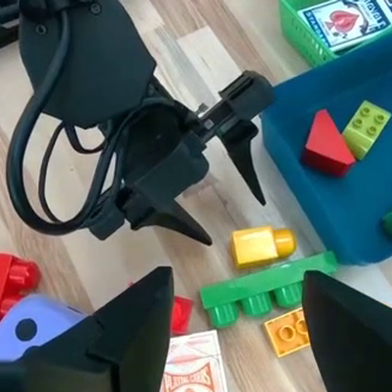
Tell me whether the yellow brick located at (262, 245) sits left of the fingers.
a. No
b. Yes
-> a.
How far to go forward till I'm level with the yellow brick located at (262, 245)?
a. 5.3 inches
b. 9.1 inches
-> b.
